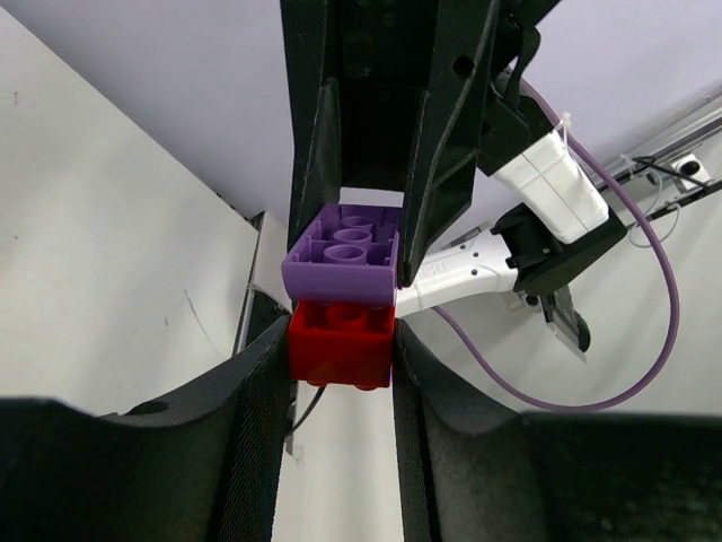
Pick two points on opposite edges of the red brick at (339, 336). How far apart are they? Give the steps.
Real size ≈ 2.4 cm
Endpoints: (337, 383), (342, 304)
Size in pixels = √((342 − 337)² + (383 − 304)²) = 79 px
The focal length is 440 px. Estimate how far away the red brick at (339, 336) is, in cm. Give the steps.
Depth = focal length × real size / size in pixels = 440 × 2.4 / 79 = 13.4 cm
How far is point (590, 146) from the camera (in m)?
0.732
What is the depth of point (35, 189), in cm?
42.9
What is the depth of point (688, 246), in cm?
98.4
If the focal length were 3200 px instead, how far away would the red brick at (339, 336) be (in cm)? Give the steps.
Depth = focal length × real size / size in pixels = 3200 × 2.4 / 79 = 97.2 cm
